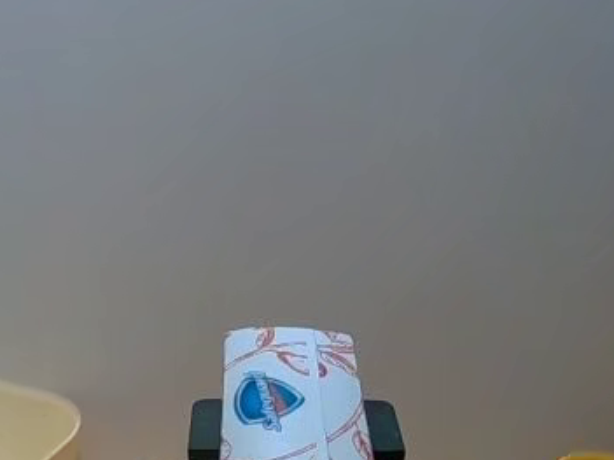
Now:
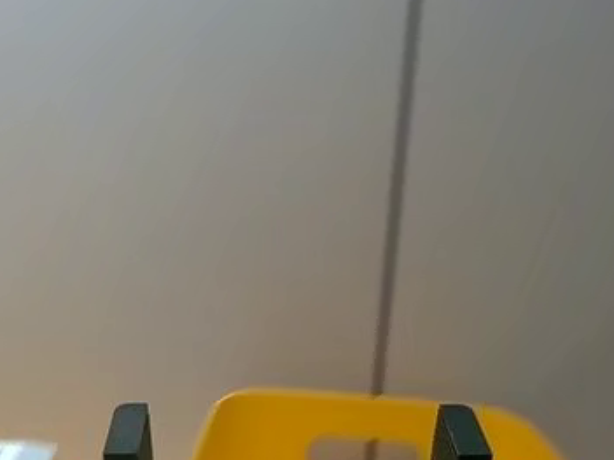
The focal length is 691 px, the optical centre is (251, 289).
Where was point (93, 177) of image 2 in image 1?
[408, 181]
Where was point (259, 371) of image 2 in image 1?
[592, 431]
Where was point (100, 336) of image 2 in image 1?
[393, 369]
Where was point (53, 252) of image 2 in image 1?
[348, 267]
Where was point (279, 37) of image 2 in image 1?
out of view
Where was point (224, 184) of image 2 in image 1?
[579, 198]
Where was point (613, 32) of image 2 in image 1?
out of view
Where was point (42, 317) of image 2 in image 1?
hidden
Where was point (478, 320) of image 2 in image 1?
out of view
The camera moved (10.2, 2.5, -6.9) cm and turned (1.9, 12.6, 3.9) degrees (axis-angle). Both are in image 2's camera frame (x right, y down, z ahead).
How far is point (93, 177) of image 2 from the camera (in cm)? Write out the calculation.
In image 1: (408, 181)
Lens distortion: small
Without the rotation = (408, 181) rotated by (-1.9, -12.6, -3.9) degrees = (246, 202)
Disparity in x = 246 − 93 = 153 px
Pixels from centre = 246 − 251 = -5 px
Depth = (focal length × move right − pixels from centre × move ahead) / disparity = (691 × 10.2 − (-5) × (-6.9)) / 153 = (7048.2 − 34.5) / 153 = 7013.7 / 153 = 45.8 cm
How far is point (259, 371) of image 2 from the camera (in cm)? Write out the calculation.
In image 1: (592, 431)
Lens distortion: small
Without the rotation = (592, 431) rotated by (-1.9, -12.6, -3.9) degrees = (429, 426)
Disparity in x = 429 − 259 = 170 px
Pixels from centre = 429 − 251 = 178 px
Depth = (focal length × move right − pixels from centre × move ahead) / disparity = (691 × 10.2 − 178 × (-6.9)) / 170 = (7048.2 − (-1228.2)) / 170 = 8276.4 / 170 = 48.7 cm
